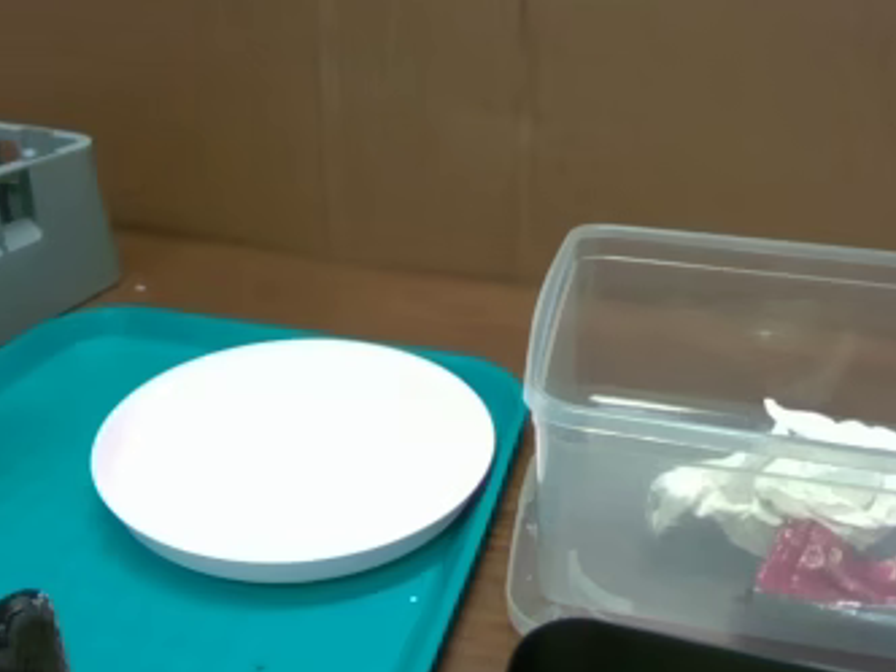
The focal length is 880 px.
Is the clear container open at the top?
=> Yes, it is open.
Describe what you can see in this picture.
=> A white round dish sits on a teal tray on a brown surface, next to a clear plastic container holding crumpled white and dark pink items, with part of a grey bin at the left.
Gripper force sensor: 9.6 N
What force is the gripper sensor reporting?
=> The gripper force sensor reads 9.6 N.
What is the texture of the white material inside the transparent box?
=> Crumpled and wrinkled
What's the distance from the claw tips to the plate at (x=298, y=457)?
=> 35 centimetres
